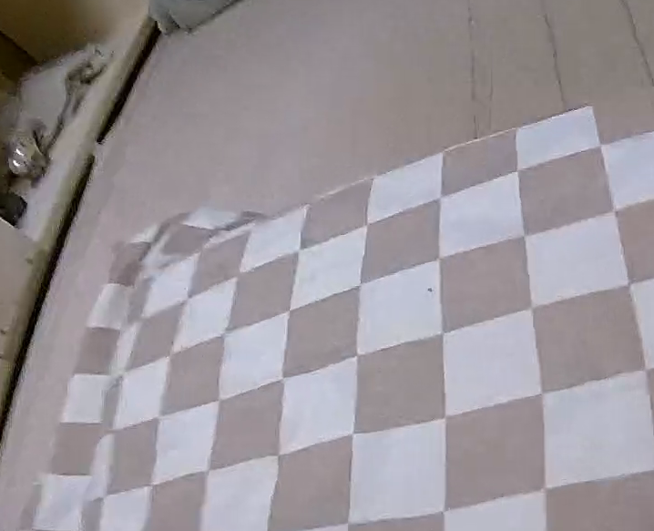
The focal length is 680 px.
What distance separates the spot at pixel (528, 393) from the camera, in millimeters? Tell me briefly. The distance from the camera to the spot at pixel (528, 393) is 244mm.
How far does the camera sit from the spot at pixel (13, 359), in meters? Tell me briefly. Seen from the camera, the spot at pixel (13, 359) lies at a depth of 0.589m.
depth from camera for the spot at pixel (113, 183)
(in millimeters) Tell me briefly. The range from the camera to the spot at pixel (113, 183) is 706mm.
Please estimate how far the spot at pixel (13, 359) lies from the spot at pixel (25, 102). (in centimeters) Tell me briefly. distance from the spot at pixel (13, 359) to the spot at pixel (25, 102) is roughly 38.7cm
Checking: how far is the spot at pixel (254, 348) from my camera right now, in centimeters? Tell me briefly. The spot at pixel (254, 348) has a depth from the camera of 34.1cm.
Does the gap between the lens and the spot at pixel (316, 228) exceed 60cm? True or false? false
